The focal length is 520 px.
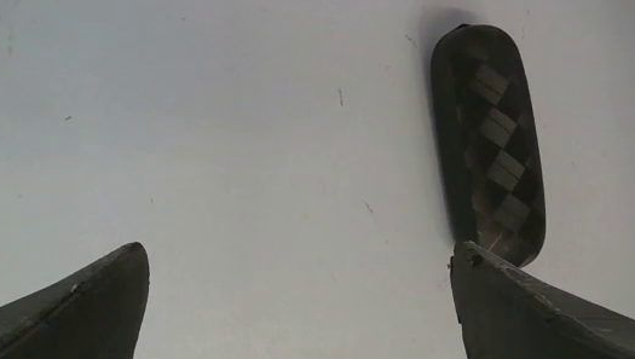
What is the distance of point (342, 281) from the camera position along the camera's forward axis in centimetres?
31.5

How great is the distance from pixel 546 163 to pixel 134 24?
30.5 centimetres

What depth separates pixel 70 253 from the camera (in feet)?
0.812

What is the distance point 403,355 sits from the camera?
333 mm

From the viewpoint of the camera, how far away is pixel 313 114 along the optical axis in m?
0.310

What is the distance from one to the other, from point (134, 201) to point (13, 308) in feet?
0.562

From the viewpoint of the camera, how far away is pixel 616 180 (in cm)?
43.3

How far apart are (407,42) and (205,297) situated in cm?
20.4

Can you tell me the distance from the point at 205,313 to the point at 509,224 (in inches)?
7.80

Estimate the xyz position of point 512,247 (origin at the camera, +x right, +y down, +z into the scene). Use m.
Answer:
(0.126, 0.044, 0.338)

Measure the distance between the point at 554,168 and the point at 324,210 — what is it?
0.655 ft

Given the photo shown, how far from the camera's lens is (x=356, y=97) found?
1.061ft

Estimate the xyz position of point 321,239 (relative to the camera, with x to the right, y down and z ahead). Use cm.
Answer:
(0.2, 3.6, 30.9)

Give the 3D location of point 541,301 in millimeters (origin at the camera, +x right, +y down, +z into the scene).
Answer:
(42, 23, 98)

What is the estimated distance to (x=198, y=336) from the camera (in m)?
0.274

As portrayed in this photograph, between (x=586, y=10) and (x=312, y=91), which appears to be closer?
(x=312, y=91)

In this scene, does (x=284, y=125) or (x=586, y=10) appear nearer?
(x=284, y=125)

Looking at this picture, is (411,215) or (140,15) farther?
(411,215)

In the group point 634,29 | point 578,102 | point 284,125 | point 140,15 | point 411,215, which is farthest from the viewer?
point 634,29

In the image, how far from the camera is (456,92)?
0.326 meters

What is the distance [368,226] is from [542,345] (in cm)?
23.1

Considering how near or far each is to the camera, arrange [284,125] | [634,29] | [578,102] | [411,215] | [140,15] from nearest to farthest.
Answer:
[140,15], [284,125], [411,215], [578,102], [634,29]

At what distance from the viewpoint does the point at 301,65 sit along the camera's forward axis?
0.307m
